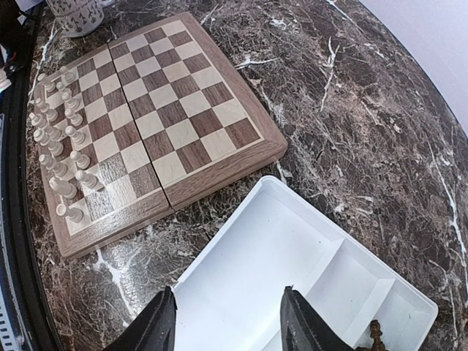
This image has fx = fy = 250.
From the end effector fingertips to the white compartmented tray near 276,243 it is 17 cm.
The lateral offset of the pale pawn near 82,160 from the gripper fingertips is 17 cm to the left.
Looking down the gripper's axis, the fingertips are behind the pale pawn near 82,160 by 18 cm.
